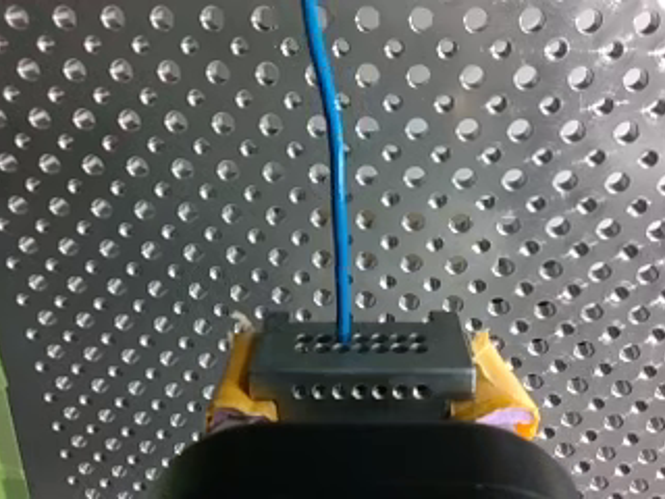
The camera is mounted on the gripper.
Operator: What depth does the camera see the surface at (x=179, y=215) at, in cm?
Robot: 28.3
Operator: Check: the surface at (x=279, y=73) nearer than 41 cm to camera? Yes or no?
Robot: yes
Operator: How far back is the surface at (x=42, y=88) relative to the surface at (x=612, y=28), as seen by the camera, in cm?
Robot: 4.0
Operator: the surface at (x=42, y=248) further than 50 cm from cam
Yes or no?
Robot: no
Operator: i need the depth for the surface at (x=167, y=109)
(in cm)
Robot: 26.3
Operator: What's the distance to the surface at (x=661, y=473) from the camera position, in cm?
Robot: 31.1
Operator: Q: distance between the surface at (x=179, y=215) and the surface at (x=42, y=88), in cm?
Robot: 7.5
